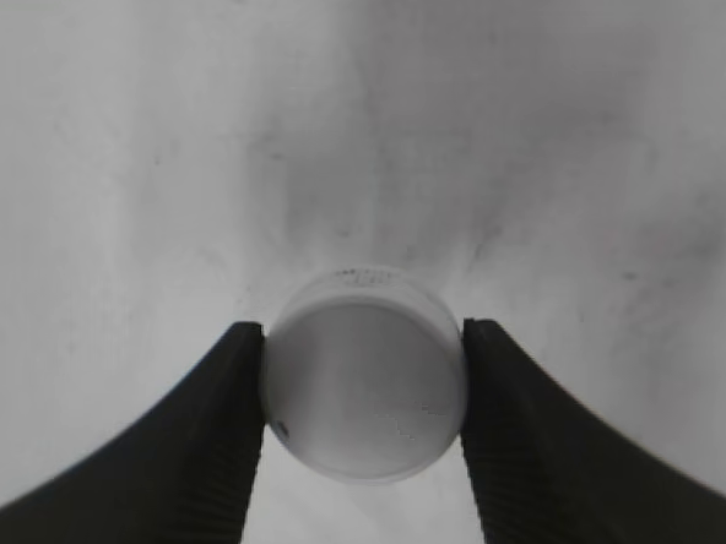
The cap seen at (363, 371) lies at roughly 11.3 centimetres from the camera.
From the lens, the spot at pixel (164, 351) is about 14.9 centimetres away.
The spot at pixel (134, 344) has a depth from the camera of 14.9 centimetres.
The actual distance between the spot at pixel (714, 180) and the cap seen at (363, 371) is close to 8.8 centimetres.
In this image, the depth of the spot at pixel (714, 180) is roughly 13.1 centimetres.
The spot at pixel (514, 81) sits 12.7 centimetres from the camera.
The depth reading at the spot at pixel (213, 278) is 14.4 centimetres.
